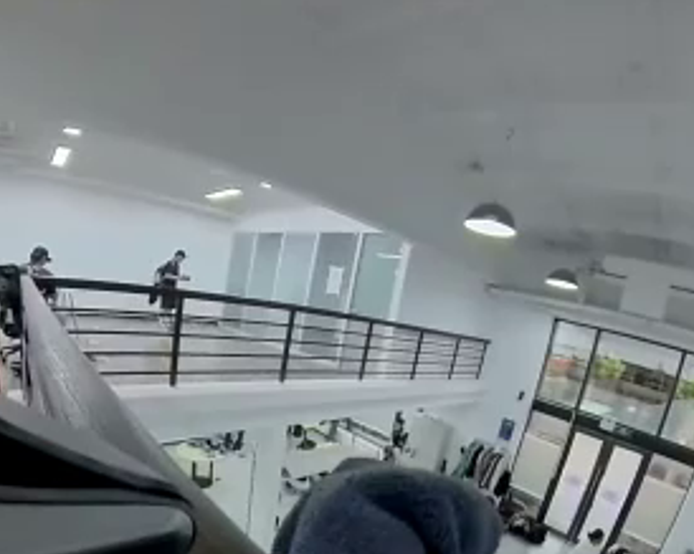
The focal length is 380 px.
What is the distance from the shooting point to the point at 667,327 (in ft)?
17.106

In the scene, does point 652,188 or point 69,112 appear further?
point 652,188

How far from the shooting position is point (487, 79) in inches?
128.72

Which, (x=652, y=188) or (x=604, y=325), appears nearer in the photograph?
(x=652, y=188)

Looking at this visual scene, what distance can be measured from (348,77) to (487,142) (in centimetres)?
163.4

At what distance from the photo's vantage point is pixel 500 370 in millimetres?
7196

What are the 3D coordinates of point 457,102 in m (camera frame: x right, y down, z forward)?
(0.979, -1.661, 3.560)

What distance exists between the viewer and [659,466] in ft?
16.066

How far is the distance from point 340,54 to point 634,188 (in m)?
3.467

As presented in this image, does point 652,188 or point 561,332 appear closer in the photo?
point 652,188

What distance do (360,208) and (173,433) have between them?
331.1 cm

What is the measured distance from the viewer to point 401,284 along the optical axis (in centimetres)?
556.5

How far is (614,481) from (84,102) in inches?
348.47

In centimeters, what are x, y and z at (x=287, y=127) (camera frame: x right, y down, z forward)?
(-53.2, -136.1, 356.8)

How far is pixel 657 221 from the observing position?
14.080 feet

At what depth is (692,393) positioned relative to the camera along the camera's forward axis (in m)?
4.922

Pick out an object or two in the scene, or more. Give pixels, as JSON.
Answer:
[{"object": "handrail", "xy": [77, 383]}]

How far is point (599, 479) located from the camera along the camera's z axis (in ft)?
18.077
